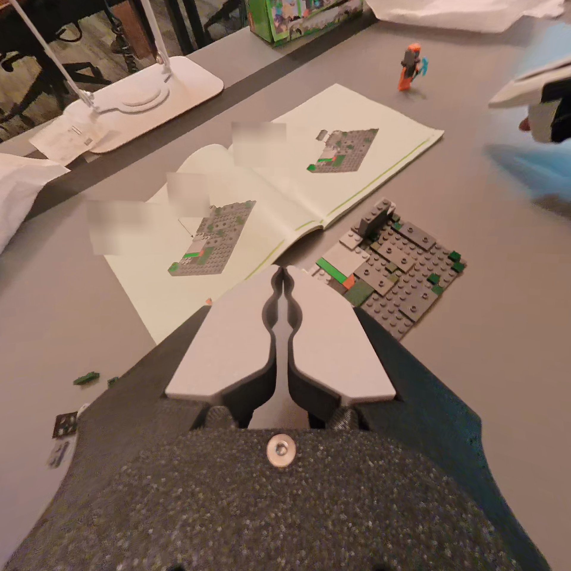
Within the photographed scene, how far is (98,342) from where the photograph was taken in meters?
0.22

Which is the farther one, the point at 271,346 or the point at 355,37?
the point at 355,37

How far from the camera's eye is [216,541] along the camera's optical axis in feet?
0.12

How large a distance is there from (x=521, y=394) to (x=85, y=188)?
491mm

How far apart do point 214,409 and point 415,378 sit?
5.6 centimetres

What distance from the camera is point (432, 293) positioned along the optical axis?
0.667 feet

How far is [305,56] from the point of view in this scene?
39.9cm

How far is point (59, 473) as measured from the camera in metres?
0.18

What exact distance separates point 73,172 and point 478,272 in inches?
19.28

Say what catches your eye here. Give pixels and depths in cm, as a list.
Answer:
- flat gray build (398, 278): 21.2 cm
- grey tabletop (462, 385): 17.8 cm
- open booklet (278, 197): 25.2 cm

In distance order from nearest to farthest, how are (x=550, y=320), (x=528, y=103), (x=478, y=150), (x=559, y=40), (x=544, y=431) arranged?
1. (x=544, y=431)
2. (x=550, y=320)
3. (x=528, y=103)
4. (x=478, y=150)
5. (x=559, y=40)

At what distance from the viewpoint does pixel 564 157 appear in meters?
0.26

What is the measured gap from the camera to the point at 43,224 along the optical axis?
0.29 meters

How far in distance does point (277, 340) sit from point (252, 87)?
1.297ft

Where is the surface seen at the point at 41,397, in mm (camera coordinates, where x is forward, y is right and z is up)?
(200, -204, -94)

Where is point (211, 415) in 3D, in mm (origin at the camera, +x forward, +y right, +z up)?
(58, -18, -32)

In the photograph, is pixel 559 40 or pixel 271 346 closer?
pixel 271 346

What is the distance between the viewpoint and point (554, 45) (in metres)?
0.35
